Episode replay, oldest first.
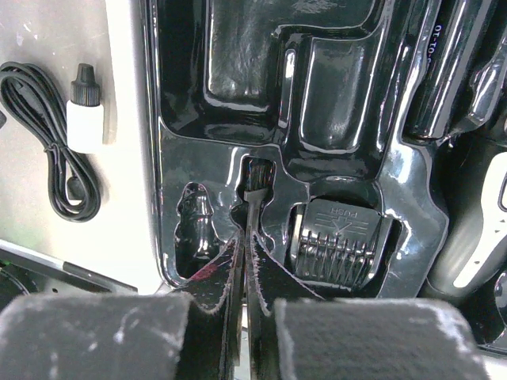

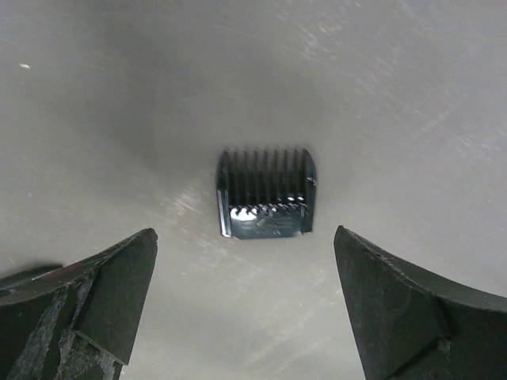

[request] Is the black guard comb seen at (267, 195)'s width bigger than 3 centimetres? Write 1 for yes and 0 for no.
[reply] 1
